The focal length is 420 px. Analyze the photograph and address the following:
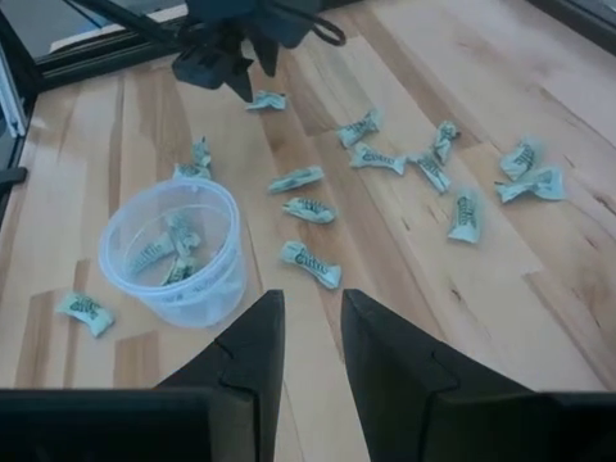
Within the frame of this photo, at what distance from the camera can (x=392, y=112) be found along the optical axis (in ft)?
1.593

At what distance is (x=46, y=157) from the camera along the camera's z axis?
1.698 feet

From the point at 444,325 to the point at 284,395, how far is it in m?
0.130

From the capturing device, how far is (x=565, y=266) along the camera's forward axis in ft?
1.121

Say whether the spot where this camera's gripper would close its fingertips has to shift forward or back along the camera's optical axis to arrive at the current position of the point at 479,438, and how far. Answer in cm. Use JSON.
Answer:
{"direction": "back", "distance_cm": 6.0}

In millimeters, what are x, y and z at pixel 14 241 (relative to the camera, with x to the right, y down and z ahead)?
(-321, 12, 427)

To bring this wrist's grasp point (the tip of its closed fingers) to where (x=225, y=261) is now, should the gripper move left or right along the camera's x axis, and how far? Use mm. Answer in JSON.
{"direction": "left", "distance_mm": 57}

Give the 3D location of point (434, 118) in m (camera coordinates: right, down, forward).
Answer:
(0.137, -0.123, 0.470)

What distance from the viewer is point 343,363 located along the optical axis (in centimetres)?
31.0

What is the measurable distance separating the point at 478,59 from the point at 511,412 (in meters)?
0.568

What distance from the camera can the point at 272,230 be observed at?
397mm

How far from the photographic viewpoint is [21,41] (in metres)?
0.583

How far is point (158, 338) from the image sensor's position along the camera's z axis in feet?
1.108

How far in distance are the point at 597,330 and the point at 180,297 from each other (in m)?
0.291

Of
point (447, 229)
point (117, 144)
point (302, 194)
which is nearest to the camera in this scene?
point (447, 229)

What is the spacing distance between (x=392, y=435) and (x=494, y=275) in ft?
0.980

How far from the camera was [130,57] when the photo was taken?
2.102ft

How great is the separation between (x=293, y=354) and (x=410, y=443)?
10.20 inches

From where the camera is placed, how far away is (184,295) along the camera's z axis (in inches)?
10.77

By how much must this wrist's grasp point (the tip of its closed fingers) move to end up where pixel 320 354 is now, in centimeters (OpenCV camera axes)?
(0.8, 7.4, 20.6)

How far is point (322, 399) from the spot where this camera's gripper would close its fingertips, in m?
0.211

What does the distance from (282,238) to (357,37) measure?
0.363m

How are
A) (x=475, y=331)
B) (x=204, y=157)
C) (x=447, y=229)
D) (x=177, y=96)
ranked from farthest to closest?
(x=177, y=96), (x=204, y=157), (x=447, y=229), (x=475, y=331)

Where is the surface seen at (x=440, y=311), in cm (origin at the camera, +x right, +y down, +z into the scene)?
(10.1, 6.2, 32.8)

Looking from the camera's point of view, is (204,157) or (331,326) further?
(204,157)

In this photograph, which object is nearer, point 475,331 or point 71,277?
point 475,331
